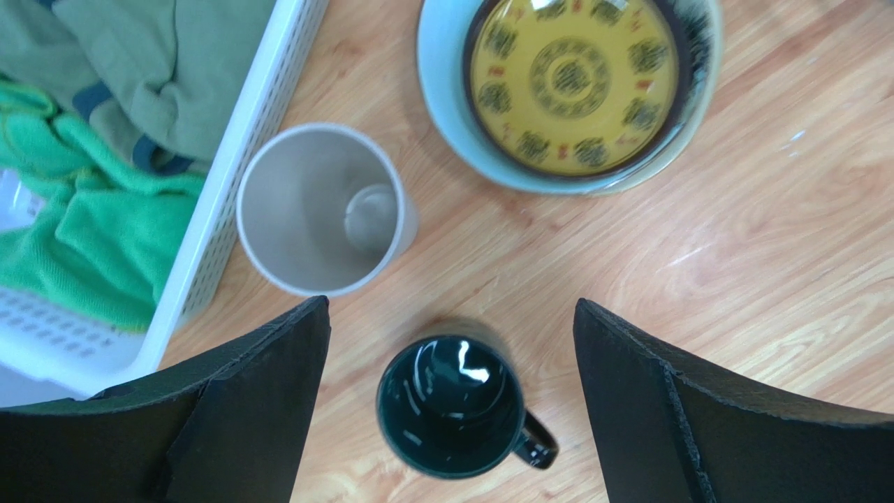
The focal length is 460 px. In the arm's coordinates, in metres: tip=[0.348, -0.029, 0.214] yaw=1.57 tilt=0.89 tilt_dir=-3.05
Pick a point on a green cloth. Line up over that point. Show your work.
Green cloth: at (91, 257)
Where the gripper would land: (482, 284)
Gap right in the picture ≈ -0.262 m
Gap up in the picture ≈ 0.017 m
Picture right, in the arm's axes = (cos(yaw), sin(yaw)) = (cos(1.57), sin(1.57)) = (0.001, 1.000)
Picture up, in the arm's axes = (-sin(yaw), cos(yaw)) = (-1.000, 0.001)
Move = gap right × picture right + gap up × picture up = -0.262 × (0.001, 1.000) + 0.017 × (-1.000, 0.001) = (-0.017, -0.262) m
Target = tip + move = (0.348, -0.029) + (-0.017, -0.262) = (0.331, -0.291) m
Distance to move = √((-0.017)² + (-0.262)²) = 0.263 m
Lined up before moving (within 0.02 m)? 0.263 ≥ 0.02, so no
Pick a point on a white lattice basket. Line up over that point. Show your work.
White lattice basket: at (70, 357)
Where the gripper would land: (482, 284)
Gap right in the picture ≈ -0.249 m
Gap up in the picture ≈ -0.045 m
Picture right, in the arm's axes = (cos(yaw), sin(yaw)) = (cos(1.57), sin(1.57)) = (0.001, 1.000)
Picture up, in the arm's axes = (-sin(yaw), cos(yaw)) = (-1.000, 0.001)
Move = gap right × picture right + gap up × picture up = -0.249 × (0.001, 1.000) + (-0.045) × (-1.000, 0.001) = (0.045, -0.249) m
Target = tip + move = (0.348, -0.029) + (0.045, -0.249) = (0.393, -0.278) m
Distance to move = √(0.045² + (-0.249)²) = 0.253 m
Lined up before moving (within 0.02 m)? 0.253 ≥ 0.02, so no
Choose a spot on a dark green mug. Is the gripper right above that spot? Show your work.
Dark green mug: at (457, 421)
Where the gripper would land: (482, 284)
Gap right in the picture ≈ -0.017 m
Gap up in the picture ≈ -0.103 m
Picture right, in the arm's axes = (cos(yaw), sin(yaw)) = (cos(1.57), sin(1.57)) = (0.001, 1.000)
Picture up, in the arm's axes = (-sin(yaw), cos(yaw)) = (-1.000, 0.001)
Move = gap right × picture right + gap up × picture up = -0.017 × (0.001, 1.000) + (-0.103) × (-1.000, 0.001) = (0.103, -0.017) m
Target = tip + move = (0.348, -0.029) + (0.103, -0.017) = (0.451, -0.046) m
Distance to move = √(0.103² + (-0.017)²) = 0.104 m
Lined up (within 0.02 m)? 0.104 ≥ 0.02, so no
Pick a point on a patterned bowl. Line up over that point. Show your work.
Patterned bowl: at (578, 72)
Where the gripper would land: (482, 284)
Gap right in the picture ≈ 0.067 m
Gap up in the picture ≈ 0.149 m
Picture right, in the arm's axes = (cos(yaw), sin(yaw)) = (cos(1.57), sin(1.57)) = (0.001, 1.000)
Picture up, in the arm's axes = (-sin(yaw), cos(yaw)) = (-1.000, 0.001)
Move = gap right × picture right + gap up × picture up = 0.067 × (0.001, 1.000) + 0.149 × (-1.000, 0.001) = (-0.149, 0.067) m
Target = tip + move = (0.348, -0.029) + (-0.149, 0.067) = (0.199, 0.038) m
Distance to move = √((-0.149)² + 0.067²) = 0.163 m
Lined up before moving (within 0.02 m)? 0.163 ≥ 0.02, so no
